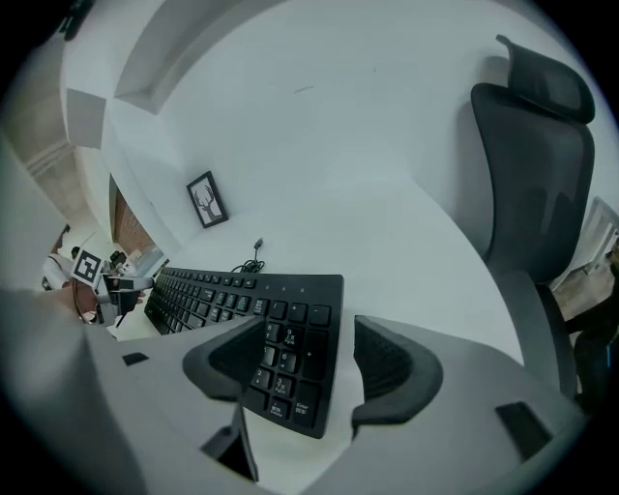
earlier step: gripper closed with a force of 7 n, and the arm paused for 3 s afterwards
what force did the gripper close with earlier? 7 n
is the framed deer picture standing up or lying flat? standing up
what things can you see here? keyboard, cable, framed deer picture, white table, office chair, gripper
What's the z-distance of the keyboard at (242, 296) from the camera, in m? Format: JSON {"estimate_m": 0.126}
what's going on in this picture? a gripper is held over one end of a black item with keys on a white surface, with a dark office chair off to the right.
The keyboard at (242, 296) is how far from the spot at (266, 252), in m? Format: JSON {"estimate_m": 0.133}
